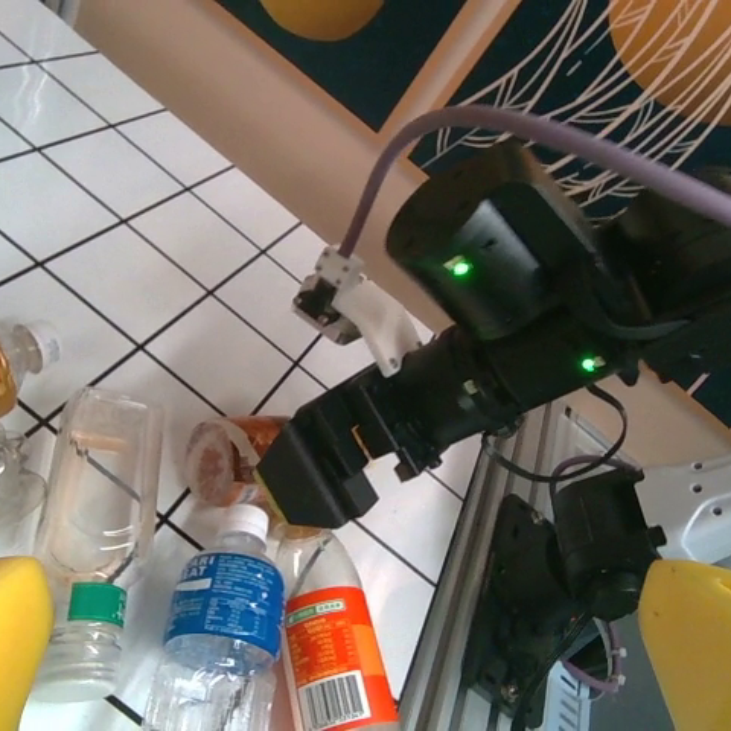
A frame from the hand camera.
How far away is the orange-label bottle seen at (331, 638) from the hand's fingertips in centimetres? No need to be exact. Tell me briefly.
Something like 27 cm.
